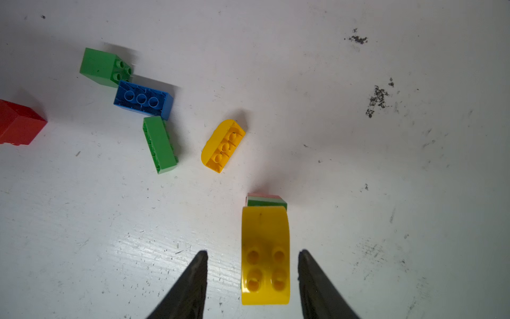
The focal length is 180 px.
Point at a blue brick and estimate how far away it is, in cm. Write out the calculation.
Position in the image: (142, 100)
Edges: (140, 112), (147, 87)
Size in pixels = √((147 - 140)² + (112 - 87)²) = 26 px
Physical size ≈ 3.3 cm
Distance = focal length × physical size / size in pixels = 180 × 3.3 / 26 = 22.8 cm
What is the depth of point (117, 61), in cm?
22.7
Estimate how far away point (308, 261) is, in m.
0.08
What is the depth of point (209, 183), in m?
0.25
